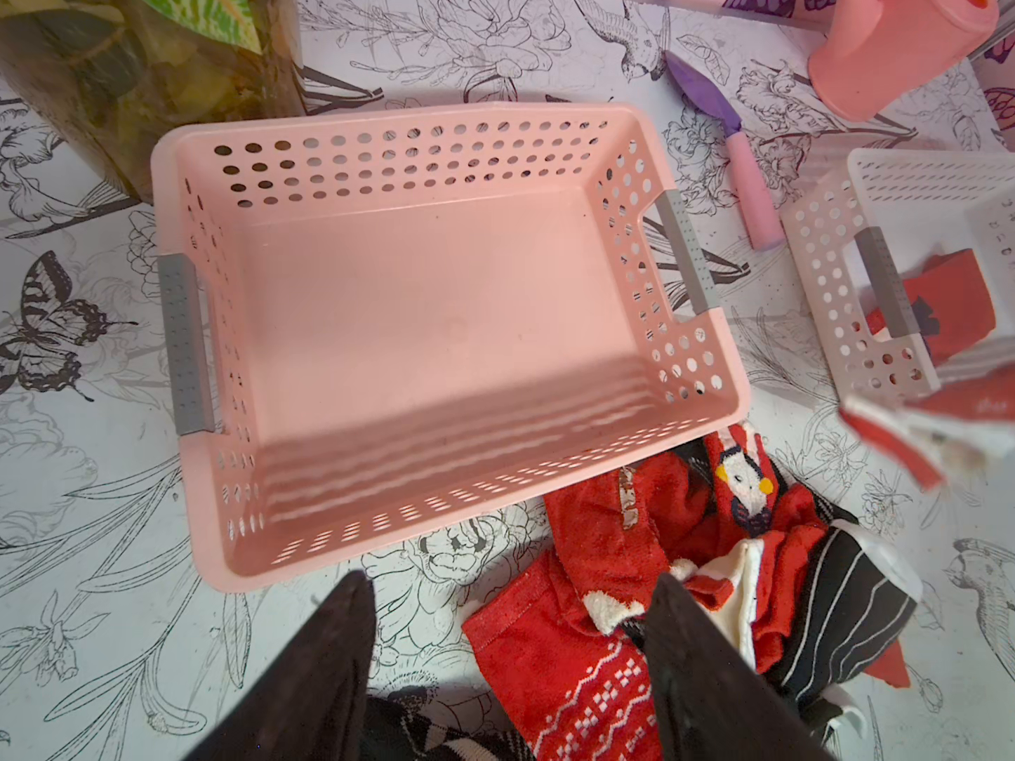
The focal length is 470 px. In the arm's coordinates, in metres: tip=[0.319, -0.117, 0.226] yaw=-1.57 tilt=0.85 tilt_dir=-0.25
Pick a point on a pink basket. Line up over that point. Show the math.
Pink basket: pixel (426, 312)
Where the gripper would land: (416, 541)
Gap right in the picture ≈ -0.004 m
Gap up in the picture ≈ 0.138 m
Picture right, in the arm's axes = (cos(yaw), sin(yaw)) = (cos(-1.57), sin(-1.57)) = (0.001, -1.000)
Picture up, in the arm's axes = (-sin(yaw), cos(yaw)) = (1.000, 0.001)
Move = gap right × picture right + gap up × picture up = -0.004 × (0.001, -1.000) + 0.138 × (1.000, 0.001) = (0.138, 0.004) m
Goal = tip + move = (0.319, -0.117) + (0.138, 0.004) = (0.457, -0.113) m
Length of the move = √(0.138² + 0.004²) = 0.138 m
Lined up to begin with (within 0.02 m)? 0.138 ≥ 0.02, so no
